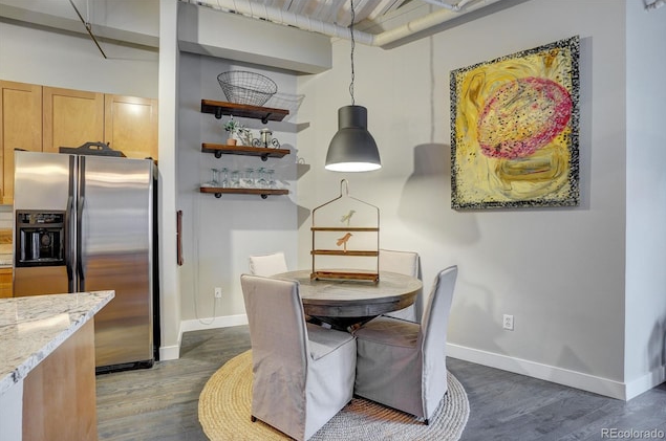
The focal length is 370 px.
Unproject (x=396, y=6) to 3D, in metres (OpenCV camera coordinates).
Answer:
(0.62, -2.07, 3.56)

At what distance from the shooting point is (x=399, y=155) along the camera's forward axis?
11.7 ft

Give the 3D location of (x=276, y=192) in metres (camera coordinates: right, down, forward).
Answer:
(-0.64, -0.32, 4.18)

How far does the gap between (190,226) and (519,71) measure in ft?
11.2

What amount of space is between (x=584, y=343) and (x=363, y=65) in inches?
124

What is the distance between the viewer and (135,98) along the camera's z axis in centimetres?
334

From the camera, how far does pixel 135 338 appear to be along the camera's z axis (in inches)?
116

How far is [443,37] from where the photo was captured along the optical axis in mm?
3242

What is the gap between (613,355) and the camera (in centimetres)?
243

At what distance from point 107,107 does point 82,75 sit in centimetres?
65

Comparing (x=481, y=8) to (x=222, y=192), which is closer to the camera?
(x=481, y=8)

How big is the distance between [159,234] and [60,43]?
2.13m

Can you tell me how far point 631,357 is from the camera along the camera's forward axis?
2.45 m

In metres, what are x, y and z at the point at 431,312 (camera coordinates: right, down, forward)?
(0.56, 0.52, 2.07)

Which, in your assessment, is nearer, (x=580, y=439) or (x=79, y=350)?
(x=79, y=350)

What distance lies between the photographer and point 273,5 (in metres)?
3.54

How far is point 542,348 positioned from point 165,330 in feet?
9.86

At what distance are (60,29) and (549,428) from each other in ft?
16.4

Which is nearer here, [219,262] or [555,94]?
[555,94]

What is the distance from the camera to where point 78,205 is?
2747mm

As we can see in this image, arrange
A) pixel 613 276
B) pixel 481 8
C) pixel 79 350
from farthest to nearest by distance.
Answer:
pixel 481 8 → pixel 613 276 → pixel 79 350

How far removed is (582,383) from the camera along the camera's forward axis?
254 centimetres

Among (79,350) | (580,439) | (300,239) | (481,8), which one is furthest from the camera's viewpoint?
(300,239)
